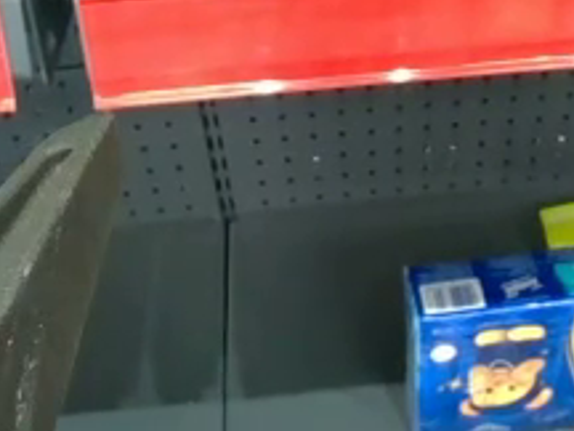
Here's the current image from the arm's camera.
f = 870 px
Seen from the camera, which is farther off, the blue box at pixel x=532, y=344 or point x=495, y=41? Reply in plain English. Depth comparison of the blue box at pixel x=532, y=344 and point x=495, y=41: the farther is the blue box at pixel x=532, y=344.
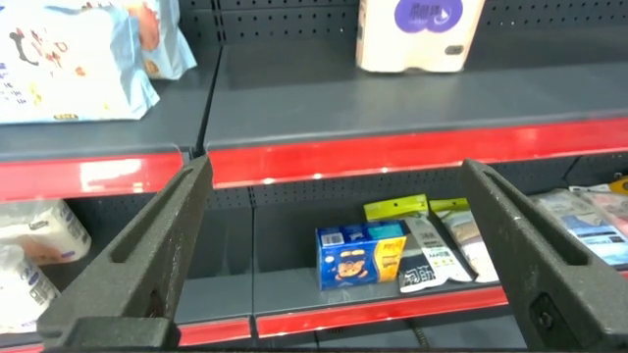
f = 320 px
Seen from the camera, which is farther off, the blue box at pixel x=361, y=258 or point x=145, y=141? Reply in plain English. Depth comparison of the blue box at pixel x=361, y=258 and point x=145, y=141: the farther is the blue box at pixel x=361, y=258.
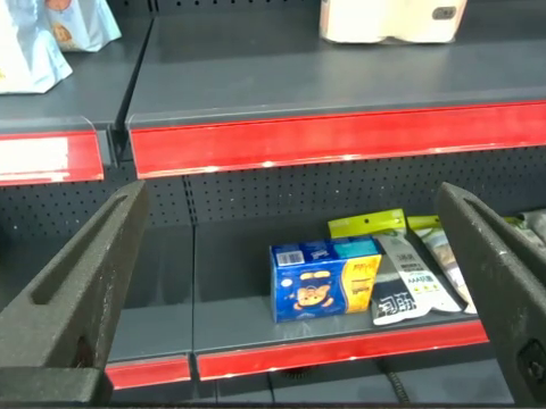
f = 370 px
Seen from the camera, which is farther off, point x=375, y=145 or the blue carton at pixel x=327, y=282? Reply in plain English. Depth comparison of point x=375, y=145 and the blue carton at pixel x=327, y=282: the farther is the blue carton at pixel x=327, y=282.
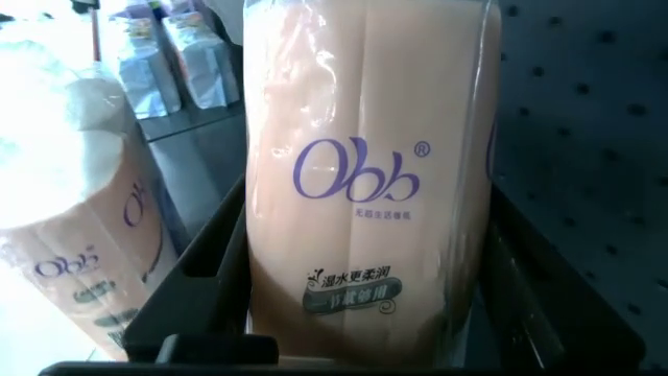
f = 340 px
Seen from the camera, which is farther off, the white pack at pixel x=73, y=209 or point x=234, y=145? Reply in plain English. Depth comparison of the white pack at pixel x=73, y=209 and point x=234, y=145: the farther is point x=234, y=145.
